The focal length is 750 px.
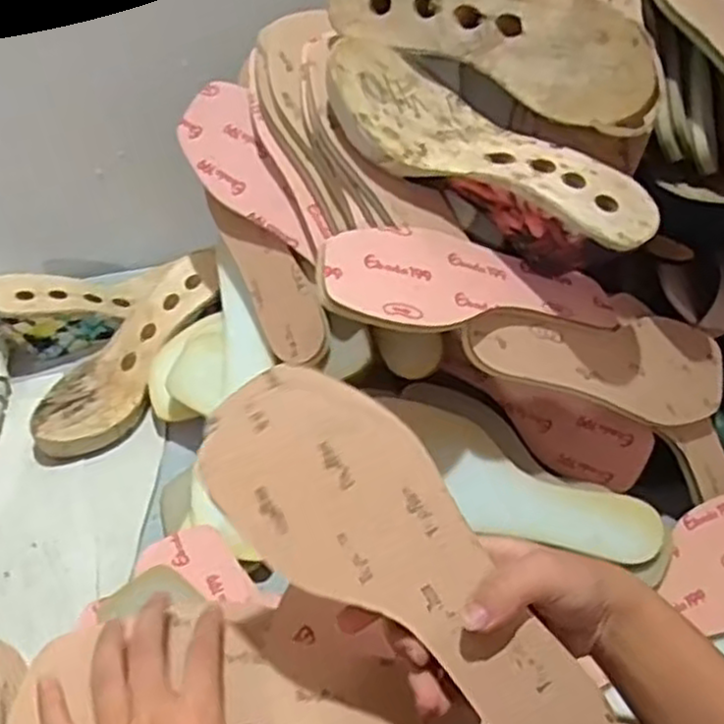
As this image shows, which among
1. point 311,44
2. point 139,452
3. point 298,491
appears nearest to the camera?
point 298,491

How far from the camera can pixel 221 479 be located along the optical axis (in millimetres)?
377

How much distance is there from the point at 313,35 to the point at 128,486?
405 mm

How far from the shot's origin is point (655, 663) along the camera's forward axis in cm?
36.0

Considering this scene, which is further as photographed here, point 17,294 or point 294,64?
point 17,294

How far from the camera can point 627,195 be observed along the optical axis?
0.499 metres

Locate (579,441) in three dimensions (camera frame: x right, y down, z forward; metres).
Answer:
(0.177, 0.065, 0.605)

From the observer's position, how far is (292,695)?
40.3cm

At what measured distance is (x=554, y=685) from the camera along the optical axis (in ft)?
1.129

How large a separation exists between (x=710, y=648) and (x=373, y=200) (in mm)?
355

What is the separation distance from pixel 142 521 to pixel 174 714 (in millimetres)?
300

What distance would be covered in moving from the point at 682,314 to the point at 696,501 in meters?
0.154

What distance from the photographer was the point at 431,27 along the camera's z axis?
0.543 metres

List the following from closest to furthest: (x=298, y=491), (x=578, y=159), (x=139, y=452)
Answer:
1. (x=298, y=491)
2. (x=578, y=159)
3. (x=139, y=452)

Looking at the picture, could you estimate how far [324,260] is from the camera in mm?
480

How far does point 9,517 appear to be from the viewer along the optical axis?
0.638 m

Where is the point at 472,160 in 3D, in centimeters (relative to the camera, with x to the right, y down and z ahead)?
(7.8, -14.3, 53.6)

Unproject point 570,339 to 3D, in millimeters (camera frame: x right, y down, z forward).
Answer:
(152, -16, 545)

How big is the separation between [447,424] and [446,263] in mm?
133

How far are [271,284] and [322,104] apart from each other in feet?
0.477

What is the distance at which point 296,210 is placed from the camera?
599 millimetres

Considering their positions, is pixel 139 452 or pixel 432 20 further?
pixel 139 452

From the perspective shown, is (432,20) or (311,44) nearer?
(432,20)
